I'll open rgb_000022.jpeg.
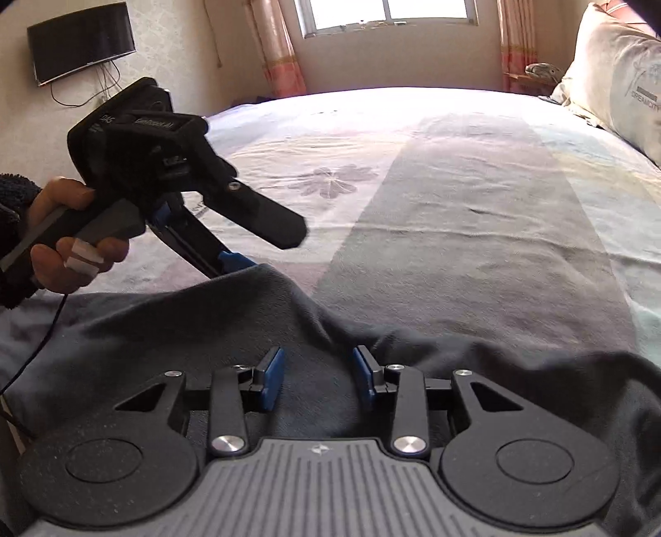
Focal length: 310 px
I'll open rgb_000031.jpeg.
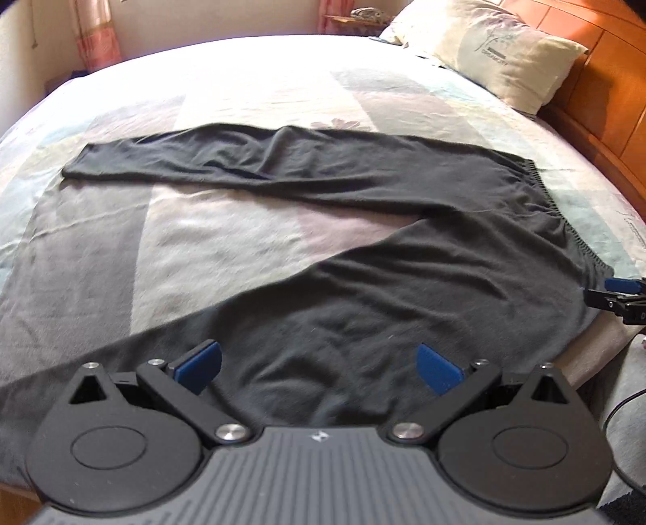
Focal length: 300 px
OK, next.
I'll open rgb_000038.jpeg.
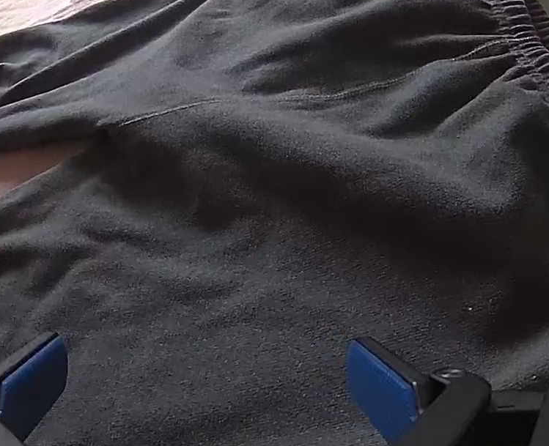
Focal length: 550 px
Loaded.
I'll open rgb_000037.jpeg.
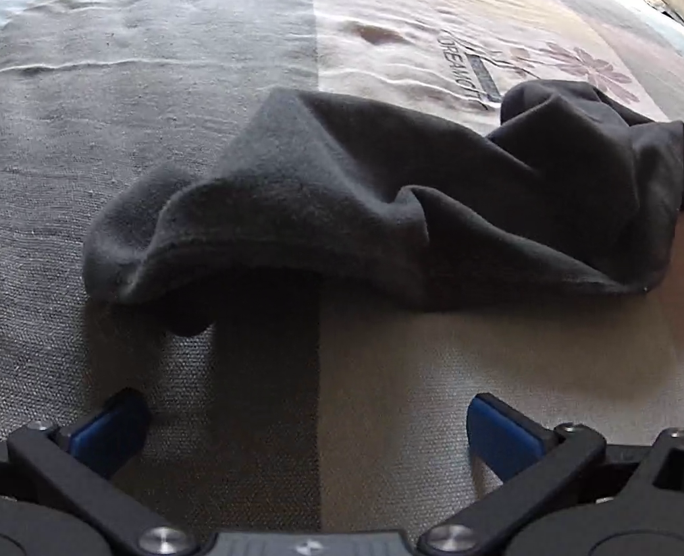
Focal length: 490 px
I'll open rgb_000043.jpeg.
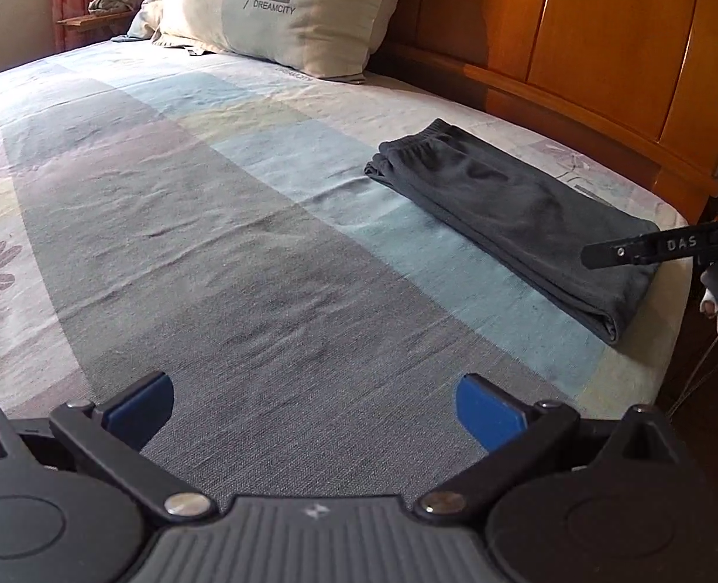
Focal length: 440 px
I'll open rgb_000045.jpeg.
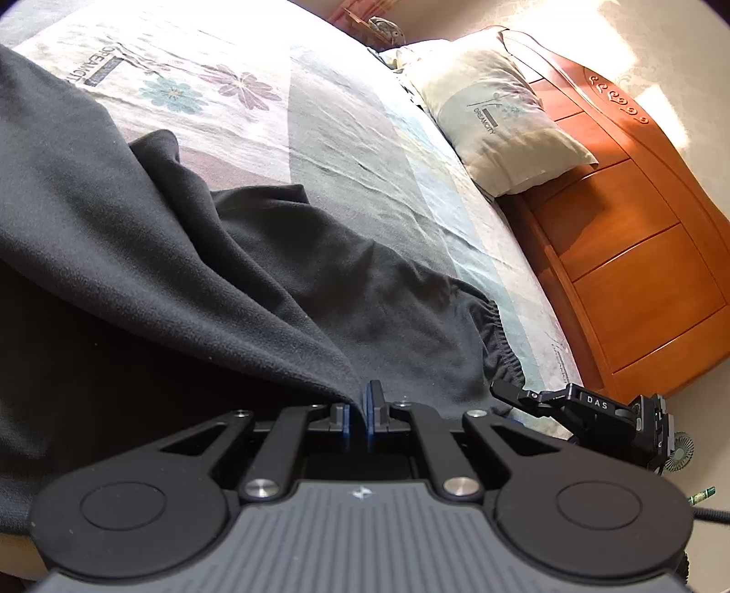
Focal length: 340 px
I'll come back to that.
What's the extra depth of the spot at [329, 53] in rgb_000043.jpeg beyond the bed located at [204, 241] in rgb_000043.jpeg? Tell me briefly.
Looks like 37.8 cm.
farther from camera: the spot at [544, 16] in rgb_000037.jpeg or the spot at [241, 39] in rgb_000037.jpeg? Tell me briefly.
The spot at [544, 16] in rgb_000037.jpeg is further.
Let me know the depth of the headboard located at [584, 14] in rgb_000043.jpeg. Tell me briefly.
55.0 cm from the camera.
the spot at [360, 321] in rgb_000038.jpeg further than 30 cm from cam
no
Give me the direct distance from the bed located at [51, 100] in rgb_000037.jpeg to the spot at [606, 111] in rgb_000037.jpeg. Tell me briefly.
It comes to 30.7 cm.
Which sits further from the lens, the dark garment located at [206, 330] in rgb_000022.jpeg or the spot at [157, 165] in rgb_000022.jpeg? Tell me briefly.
the dark garment located at [206, 330] in rgb_000022.jpeg
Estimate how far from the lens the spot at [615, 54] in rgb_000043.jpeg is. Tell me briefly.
Around 54.2 cm.
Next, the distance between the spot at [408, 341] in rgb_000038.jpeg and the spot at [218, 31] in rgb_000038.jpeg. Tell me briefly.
Somewhere around 24.4 cm.
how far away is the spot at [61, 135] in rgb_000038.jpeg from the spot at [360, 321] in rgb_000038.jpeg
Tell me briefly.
About 22.3 cm, straight-line.
